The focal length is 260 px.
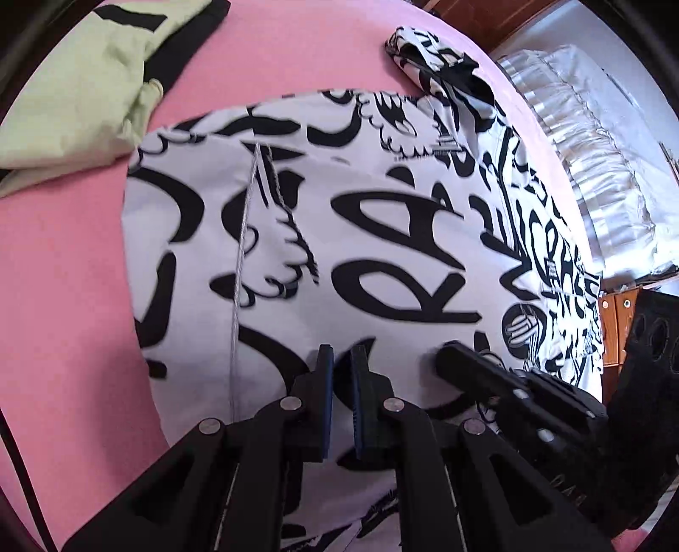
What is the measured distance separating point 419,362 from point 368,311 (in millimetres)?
44

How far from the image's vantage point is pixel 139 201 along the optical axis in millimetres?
112

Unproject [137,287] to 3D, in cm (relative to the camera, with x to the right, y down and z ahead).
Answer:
(-10.4, 0.0, 10.7)

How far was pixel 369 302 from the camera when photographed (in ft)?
0.47

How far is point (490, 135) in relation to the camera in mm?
245

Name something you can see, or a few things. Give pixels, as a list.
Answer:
- pink bed [63, 276]

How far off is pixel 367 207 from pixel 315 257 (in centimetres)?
5.0

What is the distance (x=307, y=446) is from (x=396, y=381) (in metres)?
0.08

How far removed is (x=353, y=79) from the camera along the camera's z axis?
0.21 meters

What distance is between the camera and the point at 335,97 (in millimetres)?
180

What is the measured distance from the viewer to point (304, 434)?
0.221 ft

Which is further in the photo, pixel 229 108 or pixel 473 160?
pixel 473 160

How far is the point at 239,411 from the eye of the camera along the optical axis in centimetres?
11.0

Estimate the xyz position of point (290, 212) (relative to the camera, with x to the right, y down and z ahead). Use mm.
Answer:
(-27, -42, 140)

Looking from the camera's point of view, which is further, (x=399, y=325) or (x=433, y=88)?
(x=433, y=88)

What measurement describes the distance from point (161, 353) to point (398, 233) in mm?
154

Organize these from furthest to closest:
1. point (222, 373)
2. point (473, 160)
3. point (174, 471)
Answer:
point (473, 160) → point (222, 373) → point (174, 471)

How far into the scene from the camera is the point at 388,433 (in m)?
0.07
